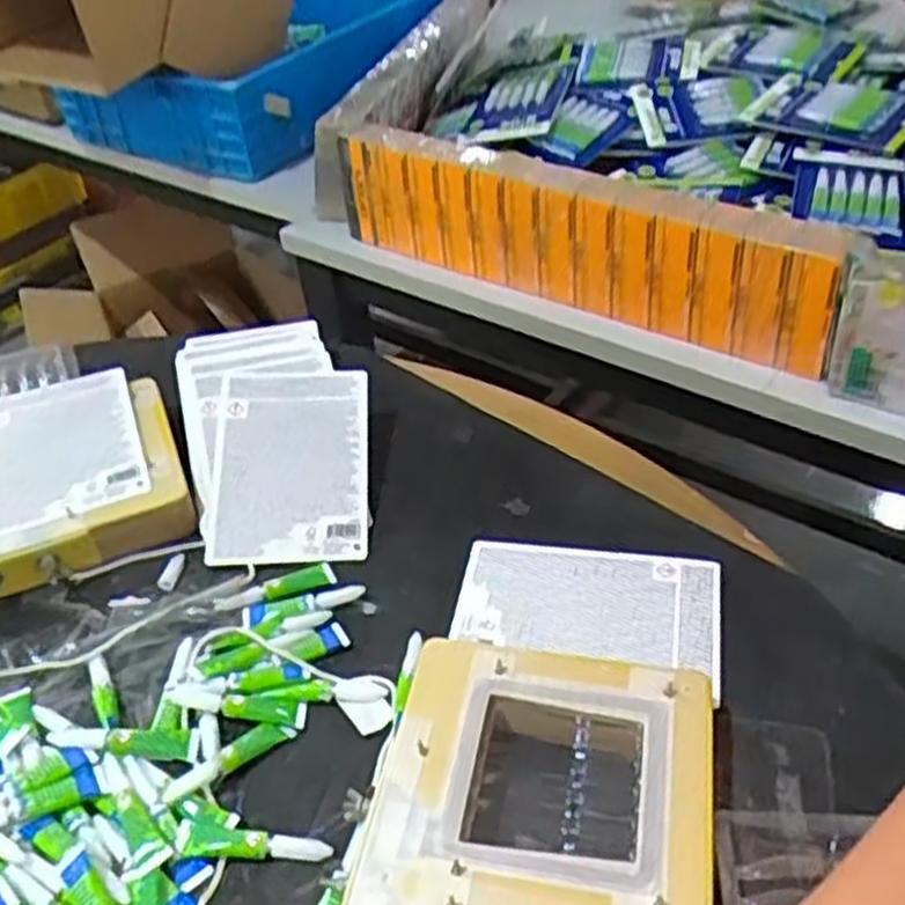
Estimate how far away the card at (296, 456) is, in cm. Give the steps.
Opposite edges: (285, 372), (285, 564)
Physical size ≈ 14.6 cm
Apparent size = 564 − 372 = 192 px
Focal length ≈ 930 px
Distance from the camera = focal length × physical size / apparent size = 930 × 14.6 / 192 = 70.7 cm
